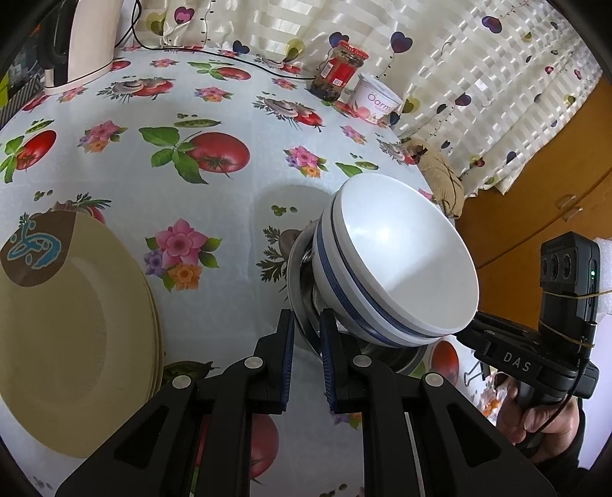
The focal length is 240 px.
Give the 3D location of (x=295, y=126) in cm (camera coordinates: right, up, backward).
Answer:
(-1.3, 18.3, -29.6)

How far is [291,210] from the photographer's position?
0.717ft

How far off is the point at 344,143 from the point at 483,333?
1.059 feet

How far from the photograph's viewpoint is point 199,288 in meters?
0.15

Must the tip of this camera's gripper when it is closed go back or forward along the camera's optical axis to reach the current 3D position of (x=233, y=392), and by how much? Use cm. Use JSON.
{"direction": "back", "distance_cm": 6.8}

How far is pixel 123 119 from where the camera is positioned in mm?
173

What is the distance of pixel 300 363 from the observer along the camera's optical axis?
6.24 inches

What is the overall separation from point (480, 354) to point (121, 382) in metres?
0.20

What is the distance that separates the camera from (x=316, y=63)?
42.3 centimetres

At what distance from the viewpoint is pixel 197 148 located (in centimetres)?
20.2

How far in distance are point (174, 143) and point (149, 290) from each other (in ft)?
0.53

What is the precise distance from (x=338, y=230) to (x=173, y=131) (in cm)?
21.8

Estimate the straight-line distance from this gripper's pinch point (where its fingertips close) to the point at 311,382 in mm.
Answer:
62

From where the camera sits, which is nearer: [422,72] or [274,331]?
[274,331]

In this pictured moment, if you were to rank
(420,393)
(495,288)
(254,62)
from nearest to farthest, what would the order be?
(420,393) < (254,62) < (495,288)

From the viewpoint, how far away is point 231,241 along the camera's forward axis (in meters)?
0.18

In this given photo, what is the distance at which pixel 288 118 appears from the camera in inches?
11.82

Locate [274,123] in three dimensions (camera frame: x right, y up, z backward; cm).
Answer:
(-4.0, 17.9, -27.8)

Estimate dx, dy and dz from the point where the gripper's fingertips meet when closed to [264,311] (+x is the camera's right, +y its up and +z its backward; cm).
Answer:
(-2.9, -0.4, -3.4)

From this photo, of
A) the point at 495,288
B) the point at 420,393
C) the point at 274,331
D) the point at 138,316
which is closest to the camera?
the point at 420,393

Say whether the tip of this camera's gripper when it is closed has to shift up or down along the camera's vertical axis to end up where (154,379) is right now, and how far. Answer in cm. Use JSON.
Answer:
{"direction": "down", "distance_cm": 3.0}

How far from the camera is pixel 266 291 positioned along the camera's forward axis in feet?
0.56

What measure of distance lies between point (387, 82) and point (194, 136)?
0.53 m

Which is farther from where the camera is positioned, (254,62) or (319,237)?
(254,62)

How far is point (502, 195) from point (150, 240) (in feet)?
3.69

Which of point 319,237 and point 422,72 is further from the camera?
point 422,72

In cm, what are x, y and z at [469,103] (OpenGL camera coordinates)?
(56.2, 52.3, -52.1)
